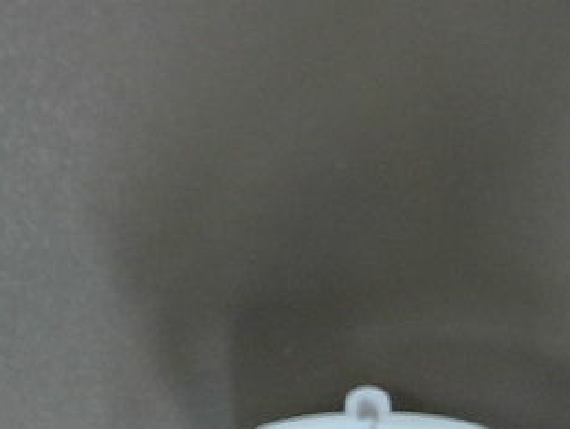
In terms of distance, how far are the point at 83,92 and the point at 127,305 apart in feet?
0.11

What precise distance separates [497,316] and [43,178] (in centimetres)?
6.4

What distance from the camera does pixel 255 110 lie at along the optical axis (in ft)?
0.34

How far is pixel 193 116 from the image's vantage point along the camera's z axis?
10.4 centimetres

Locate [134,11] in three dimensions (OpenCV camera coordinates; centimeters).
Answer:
(-1.7, -2.3, 9.7)

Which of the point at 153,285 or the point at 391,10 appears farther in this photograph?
the point at 153,285

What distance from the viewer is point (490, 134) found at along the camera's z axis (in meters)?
0.10

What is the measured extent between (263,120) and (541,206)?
0.04 meters

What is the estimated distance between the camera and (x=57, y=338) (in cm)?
12.6

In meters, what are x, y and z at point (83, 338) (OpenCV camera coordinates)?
(-0.030, 0.018, 0.126)

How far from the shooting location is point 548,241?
0.11m

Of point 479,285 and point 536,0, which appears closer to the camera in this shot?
point 536,0

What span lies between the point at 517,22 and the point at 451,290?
0.04m

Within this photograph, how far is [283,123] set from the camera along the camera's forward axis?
4.08 inches

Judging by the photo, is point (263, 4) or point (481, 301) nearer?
point (263, 4)

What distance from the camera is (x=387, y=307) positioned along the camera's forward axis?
0.12 meters

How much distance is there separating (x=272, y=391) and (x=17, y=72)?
59 millimetres

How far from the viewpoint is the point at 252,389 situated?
0.13 metres

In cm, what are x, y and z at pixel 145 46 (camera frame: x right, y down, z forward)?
(-1.6, -2.0, 9.9)

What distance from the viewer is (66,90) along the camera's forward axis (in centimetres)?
10.3

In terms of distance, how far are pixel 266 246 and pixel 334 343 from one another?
19 millimetres
